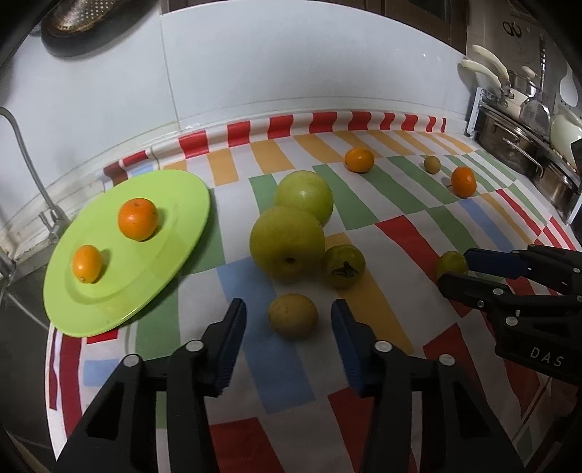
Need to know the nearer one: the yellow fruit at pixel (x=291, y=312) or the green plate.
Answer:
yellow fruit
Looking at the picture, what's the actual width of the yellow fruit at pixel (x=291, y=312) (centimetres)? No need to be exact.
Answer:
3
